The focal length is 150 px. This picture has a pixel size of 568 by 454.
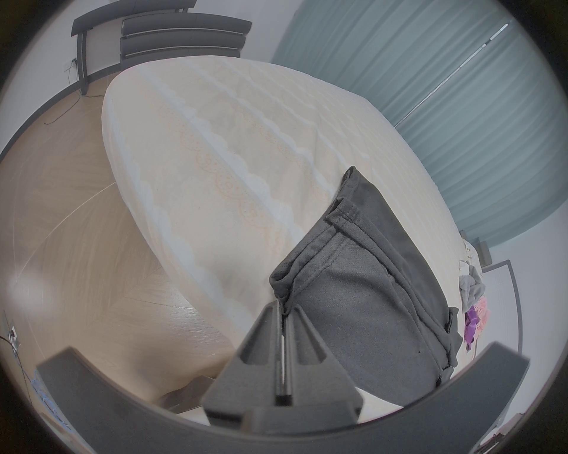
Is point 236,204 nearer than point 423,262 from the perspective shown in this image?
Yes

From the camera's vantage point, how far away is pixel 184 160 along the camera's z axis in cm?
10.4

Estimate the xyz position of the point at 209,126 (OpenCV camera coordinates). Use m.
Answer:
(-0.072, -0.099, 0.125)

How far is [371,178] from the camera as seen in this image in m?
0.232

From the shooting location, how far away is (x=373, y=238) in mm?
145

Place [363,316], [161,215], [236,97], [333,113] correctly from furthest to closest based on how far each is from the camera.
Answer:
[333,113]
[236,97]
[363,316]
[161,215]

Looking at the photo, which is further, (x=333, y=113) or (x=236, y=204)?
(x=333, y=113)

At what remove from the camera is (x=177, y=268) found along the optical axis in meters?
0.097

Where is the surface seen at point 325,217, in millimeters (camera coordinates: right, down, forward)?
(39, -9, 139)

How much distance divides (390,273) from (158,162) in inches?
9.79

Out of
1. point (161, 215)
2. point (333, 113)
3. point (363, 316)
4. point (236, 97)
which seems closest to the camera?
point (161, 215)

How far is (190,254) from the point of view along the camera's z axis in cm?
9.2

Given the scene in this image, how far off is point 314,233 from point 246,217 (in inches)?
2.25

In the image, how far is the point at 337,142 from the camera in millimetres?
229

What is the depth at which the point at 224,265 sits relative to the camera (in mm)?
95

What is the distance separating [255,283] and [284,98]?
0.293m

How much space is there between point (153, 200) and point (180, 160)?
0.125ft

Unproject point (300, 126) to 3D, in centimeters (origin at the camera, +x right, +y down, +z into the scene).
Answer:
(2.5, -14.5, 19.5)

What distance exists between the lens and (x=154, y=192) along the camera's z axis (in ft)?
0.300

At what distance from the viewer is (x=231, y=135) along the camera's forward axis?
0.132 m

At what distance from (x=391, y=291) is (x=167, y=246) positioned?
0.687 ft

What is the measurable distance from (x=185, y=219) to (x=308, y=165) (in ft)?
0.432

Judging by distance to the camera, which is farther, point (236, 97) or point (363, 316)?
point (236, 97)
